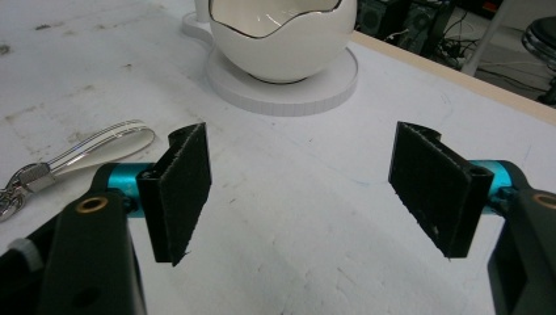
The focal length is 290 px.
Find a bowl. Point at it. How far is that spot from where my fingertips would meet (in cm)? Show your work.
Where the fingertips would meet: at (300, 173), depth ≈ 11.2 cm
Bowl: at (281, 37), depth ≈ 22.0 cm
Ahead = object depth - fingertip depth = 22.0 - 11.2 = 10.8 cm
Right of the fingertips ≈ -0.6 cm
Down from the fingertips ≈ -9.9 cm
Straight-line distance = √(ahead² + right² + down²) = √(10.8² + (-0.6)² + (-9.9)²) = 14.7 cm
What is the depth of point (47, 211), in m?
0.19
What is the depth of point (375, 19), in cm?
142.7
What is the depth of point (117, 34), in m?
0.37
